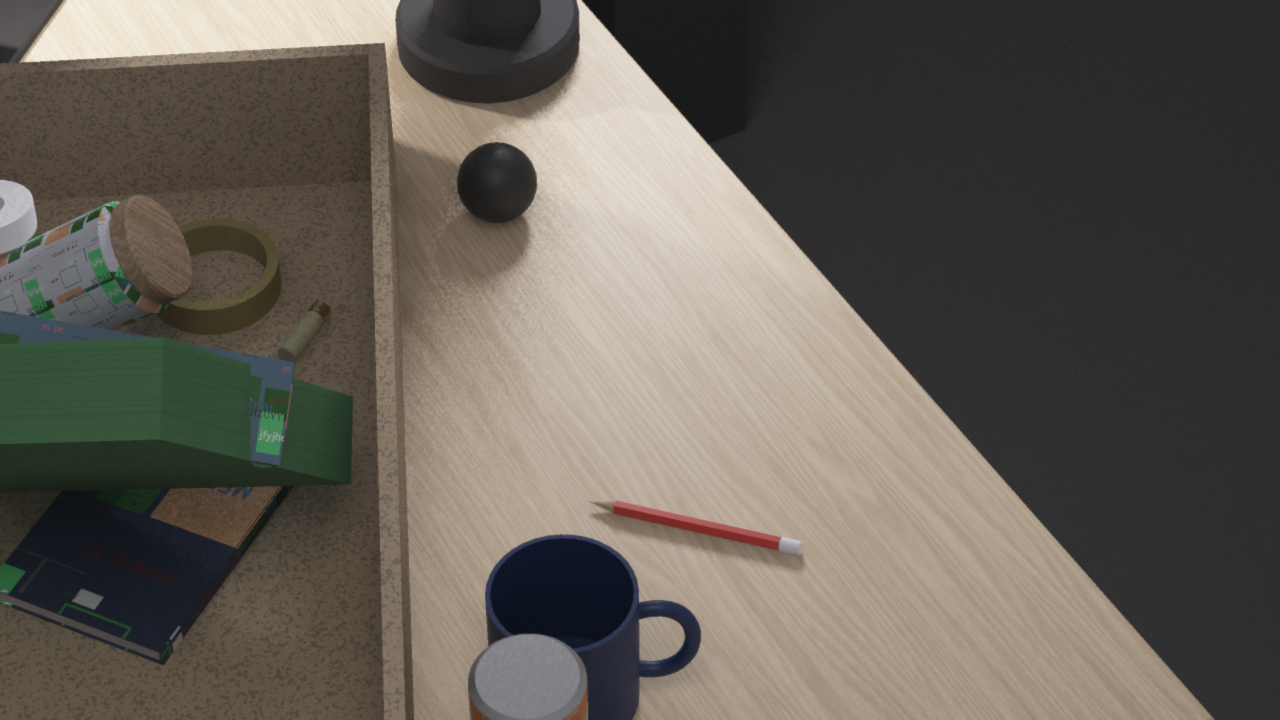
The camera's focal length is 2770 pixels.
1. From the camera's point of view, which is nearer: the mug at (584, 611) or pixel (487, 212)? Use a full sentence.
Out of the mug at (584, 611) and pixel (487, 212), closest to the camera is the mug at (584, 611).
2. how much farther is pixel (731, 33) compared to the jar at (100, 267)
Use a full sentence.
Pixel (731, 33) sits deeper in the scene than the jar at (100, 267), by 1.36 m.
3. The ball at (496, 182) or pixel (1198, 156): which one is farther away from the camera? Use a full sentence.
Ranking the ball at (496, 182) and pixel (1198, 156) by depth, the farther comes out as pixel (1198, 156).
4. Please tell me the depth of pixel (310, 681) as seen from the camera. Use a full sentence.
The camera depth at pixel (310, 681) is 1.67 m.
